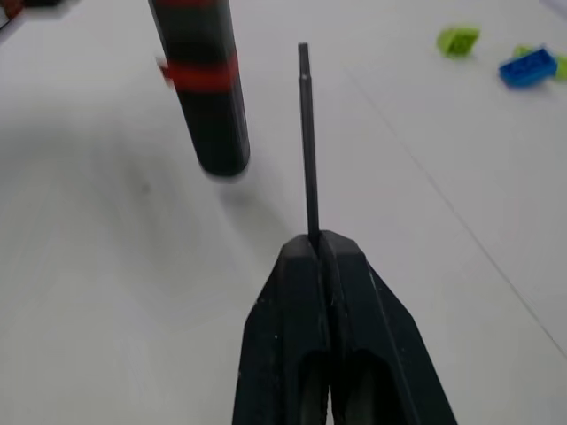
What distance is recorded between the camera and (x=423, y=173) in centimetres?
30.9

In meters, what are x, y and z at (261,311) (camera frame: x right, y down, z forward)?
(-0.003, 0.019, 0.068)

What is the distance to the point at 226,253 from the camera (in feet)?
0.78

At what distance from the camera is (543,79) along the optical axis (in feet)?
1.36

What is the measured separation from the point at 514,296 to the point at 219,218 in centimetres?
21.9

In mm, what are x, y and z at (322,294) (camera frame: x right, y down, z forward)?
(9, 16, 70)

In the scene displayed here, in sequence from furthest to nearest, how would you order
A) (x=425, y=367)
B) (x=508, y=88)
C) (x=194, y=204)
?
(x=508, y=88)
(x=194, y=204)
(x=425, y=367)

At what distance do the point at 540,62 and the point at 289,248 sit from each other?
0.45 m

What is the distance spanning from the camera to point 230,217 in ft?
0.84

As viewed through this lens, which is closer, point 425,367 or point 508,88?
point 425,367

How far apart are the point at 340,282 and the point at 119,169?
0.798 feet

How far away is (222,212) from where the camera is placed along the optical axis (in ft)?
0.84

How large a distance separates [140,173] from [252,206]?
8.9 cm

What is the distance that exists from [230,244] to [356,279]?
0.18 m

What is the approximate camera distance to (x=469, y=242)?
272 mm

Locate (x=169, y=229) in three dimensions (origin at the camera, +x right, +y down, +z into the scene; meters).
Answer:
(-0.076, 0.011, 0.244)

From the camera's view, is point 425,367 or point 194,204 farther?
point 194,204

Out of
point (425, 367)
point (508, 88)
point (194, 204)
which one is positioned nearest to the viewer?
point (425, 367)

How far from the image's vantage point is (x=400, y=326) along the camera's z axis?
6.4 cm

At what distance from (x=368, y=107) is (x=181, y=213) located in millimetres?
217

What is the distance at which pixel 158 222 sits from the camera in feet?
0.81

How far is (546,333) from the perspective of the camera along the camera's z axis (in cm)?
23.5
